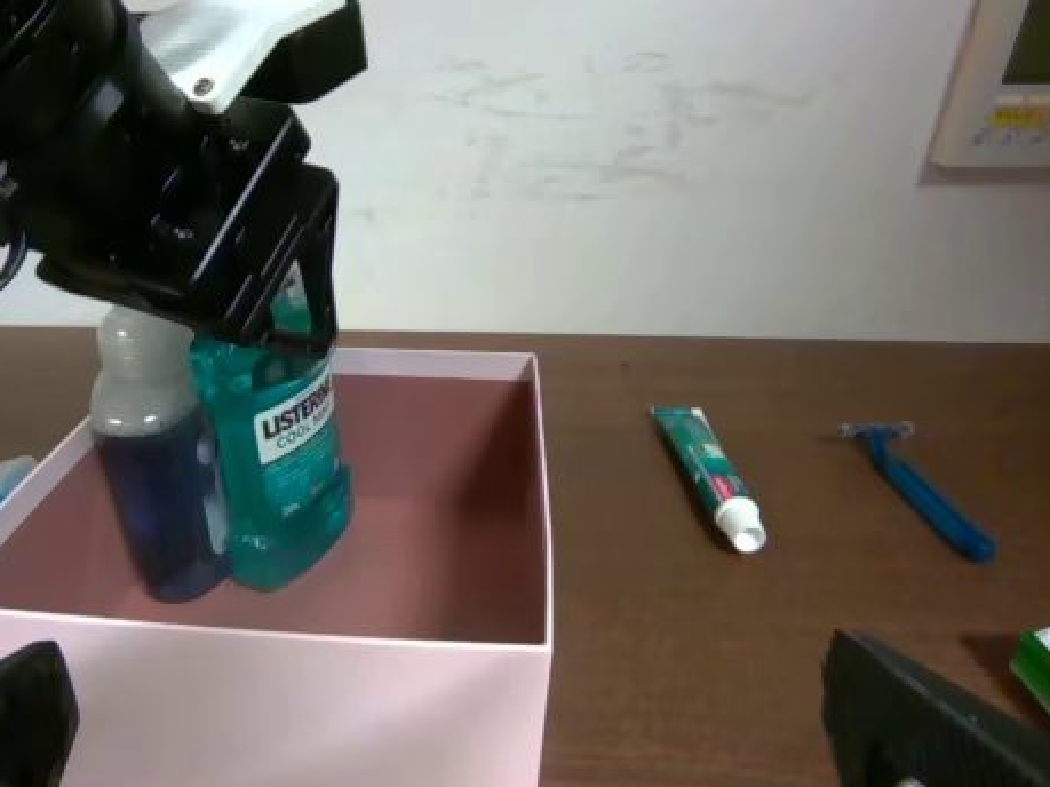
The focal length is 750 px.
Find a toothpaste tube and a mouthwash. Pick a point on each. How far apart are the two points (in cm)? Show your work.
Toothpaste tube: pixel (733, 506), depth ≈ 38.0 cm
Mouthwash: pixel (147, 415), depth ≈ 30.9 cm
Gap in the image plane ≈ 27.7 cm
Depth gap = 38.0 − 30.9 = 7.1 cm
Total distance = √(gap in the image plane² + depth gap²) = √(27.7² + 7.1²) = 28.6 cm
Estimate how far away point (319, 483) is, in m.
0.353
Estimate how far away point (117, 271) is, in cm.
21.9
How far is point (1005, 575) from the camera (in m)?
0.363
